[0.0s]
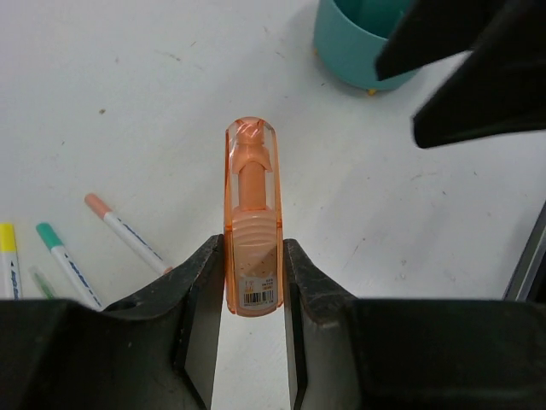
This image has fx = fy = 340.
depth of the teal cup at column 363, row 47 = 34.9 centimetres
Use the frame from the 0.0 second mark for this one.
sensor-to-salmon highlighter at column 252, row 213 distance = 13.8 centimetres
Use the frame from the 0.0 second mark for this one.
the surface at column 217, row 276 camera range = 11.9 centimetres
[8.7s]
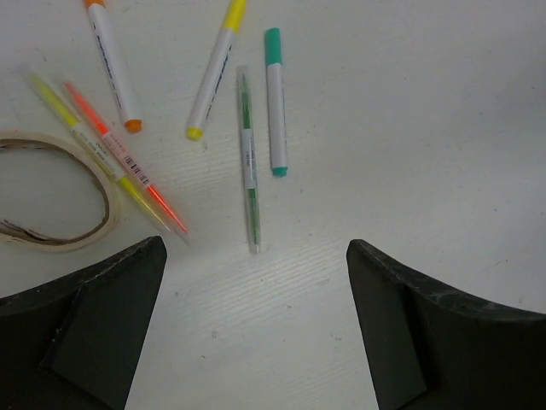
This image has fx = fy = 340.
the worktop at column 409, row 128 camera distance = 32.3 centimetres
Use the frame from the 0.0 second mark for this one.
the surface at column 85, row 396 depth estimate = 4.3 centimetres
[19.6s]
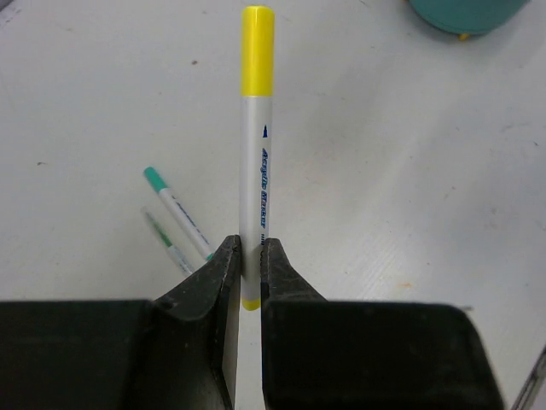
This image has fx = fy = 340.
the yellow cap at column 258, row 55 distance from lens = 11.9 centimetres
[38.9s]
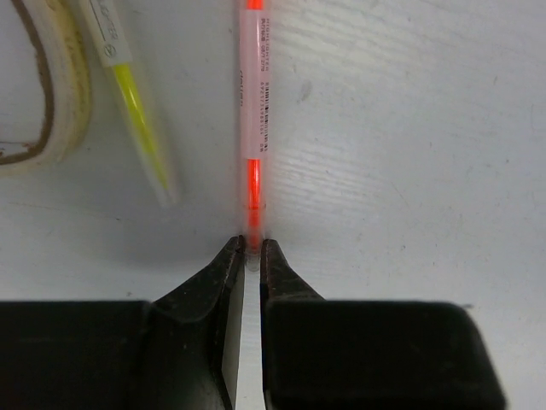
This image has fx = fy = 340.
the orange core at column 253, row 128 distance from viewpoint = 12.7 centimetres
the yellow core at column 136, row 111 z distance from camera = 11.7 centimetres
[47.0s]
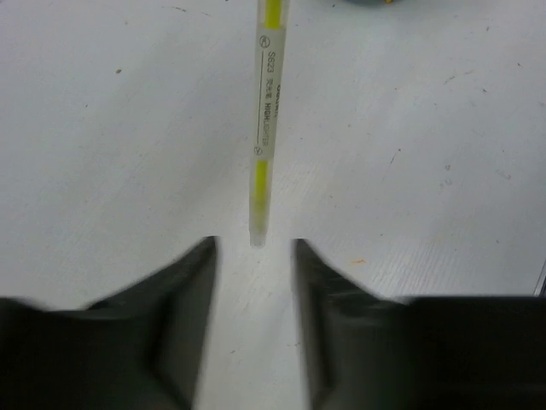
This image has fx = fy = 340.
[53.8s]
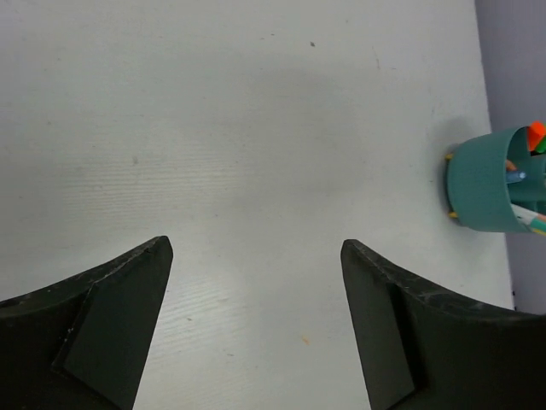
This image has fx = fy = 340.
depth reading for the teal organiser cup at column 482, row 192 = 44.5 centimetres
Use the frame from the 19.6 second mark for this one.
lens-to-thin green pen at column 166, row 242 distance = 34.5 centimetres
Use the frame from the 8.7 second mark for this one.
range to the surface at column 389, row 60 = 31.8 centimetres
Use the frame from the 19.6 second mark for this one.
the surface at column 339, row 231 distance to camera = 35.2 centimetres
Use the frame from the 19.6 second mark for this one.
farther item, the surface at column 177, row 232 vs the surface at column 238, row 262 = the surface at column 177, row 232
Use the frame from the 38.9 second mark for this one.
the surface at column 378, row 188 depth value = 14.6 centimetres
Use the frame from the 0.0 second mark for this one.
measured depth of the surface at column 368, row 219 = 37.0 centimetres
